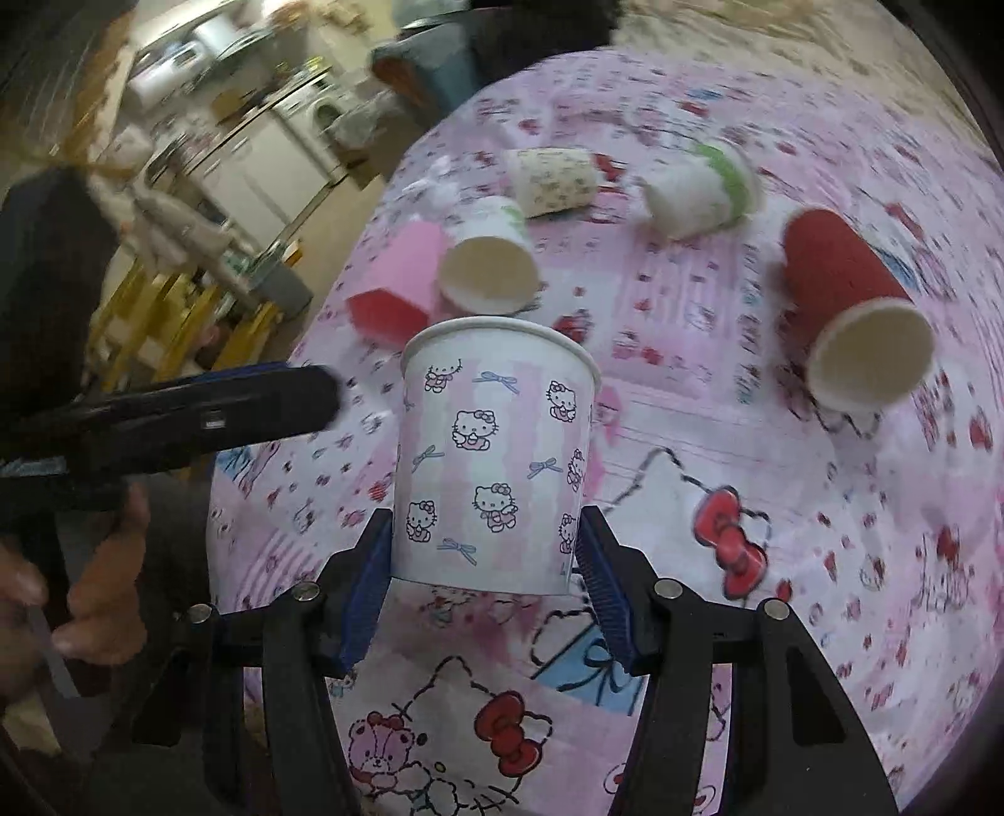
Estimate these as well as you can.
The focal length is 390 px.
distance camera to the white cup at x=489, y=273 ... 0.255 meters.
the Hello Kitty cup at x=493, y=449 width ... 0.056 meters.
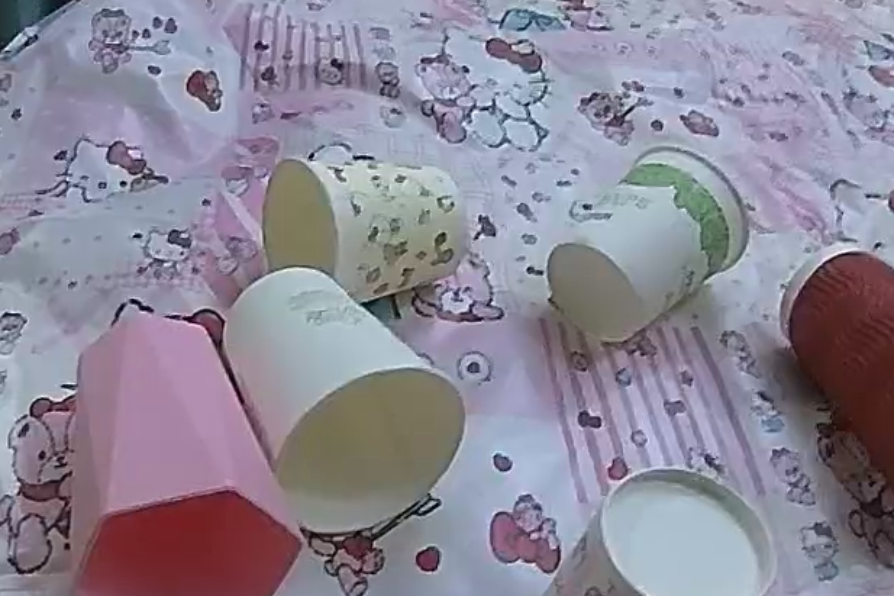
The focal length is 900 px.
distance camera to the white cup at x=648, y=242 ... 0.363 meters.
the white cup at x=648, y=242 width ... 0.058 meters.
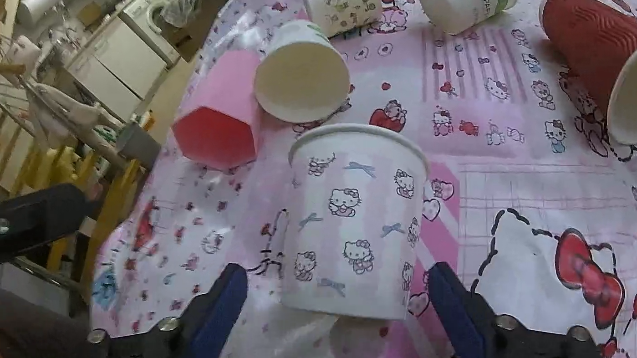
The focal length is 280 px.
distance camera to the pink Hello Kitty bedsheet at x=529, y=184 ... 0.136 meters.
